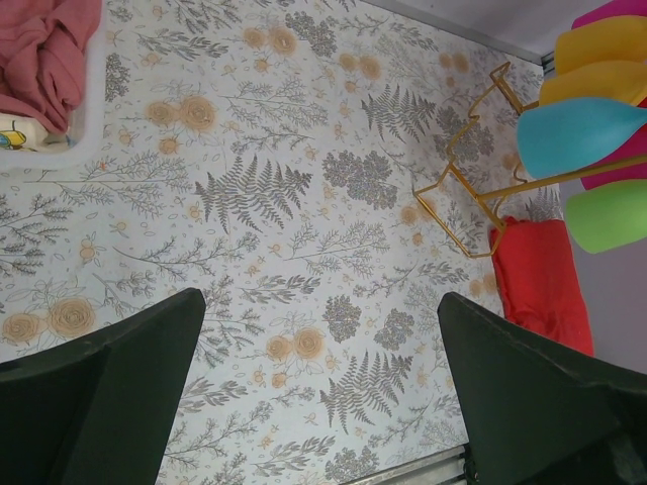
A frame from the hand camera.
Of the two, point 299,59 and point 579,121, the one nearest the camera is point 579,121.
Measured from the camera, point 464,330 is 0.12 m away.
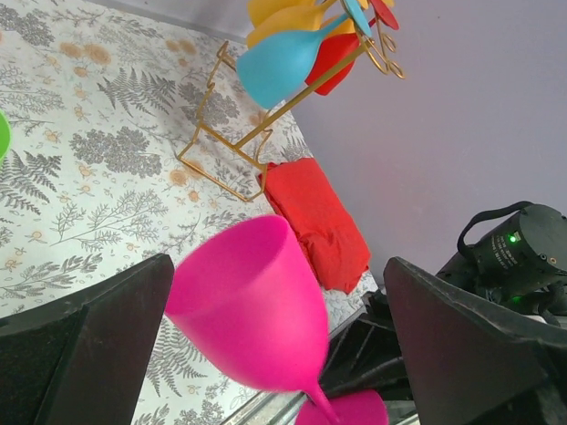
Of the two, point 93,301 and point 448,19, the one nearest the camera is point 93,301.
Measured from the camera, point 490,95 is 0.70 m away.
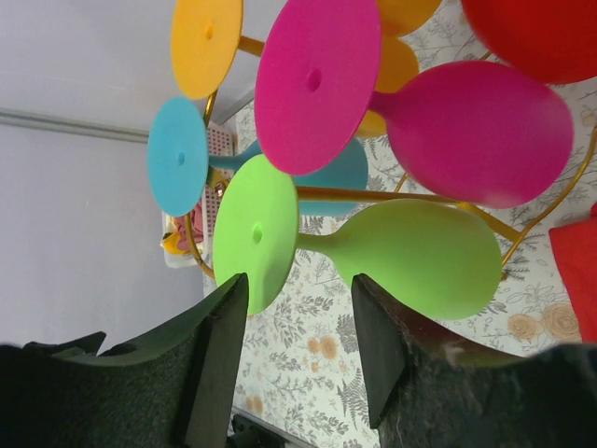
Of the two, point 329,133 and point 113,302, the one nearest the camera is point 329,133.
Measured from the camera, point 129,132 is 0.99 m away.
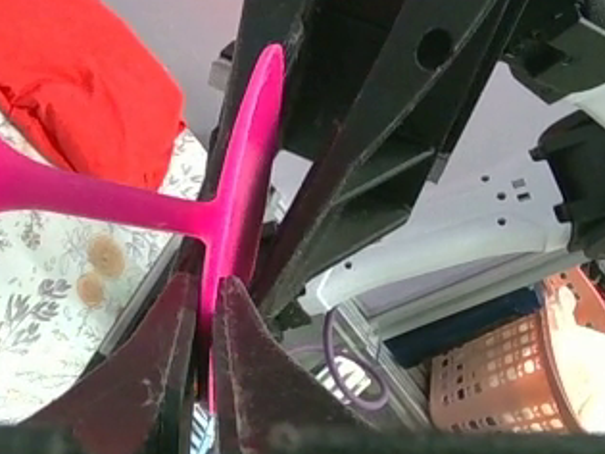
Of the two, point 340,158 and point 48,318, the one nearest the camera is point 340,158.
Measured from the camera, point 246,147 is 0.15 m away.
